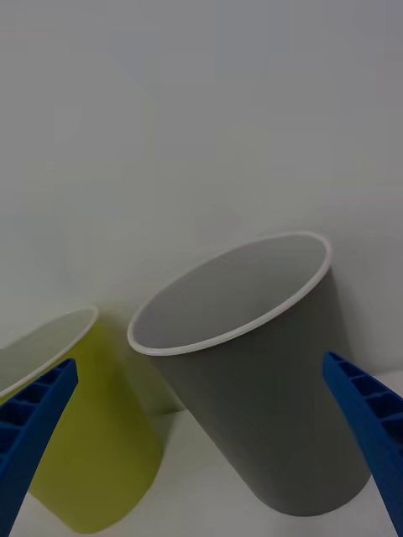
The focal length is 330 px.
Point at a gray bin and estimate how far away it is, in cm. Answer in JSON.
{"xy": [249, 346], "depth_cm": 22.9}
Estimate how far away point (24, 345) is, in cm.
45.8
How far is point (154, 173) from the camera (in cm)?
38.8
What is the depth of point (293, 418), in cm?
26.2
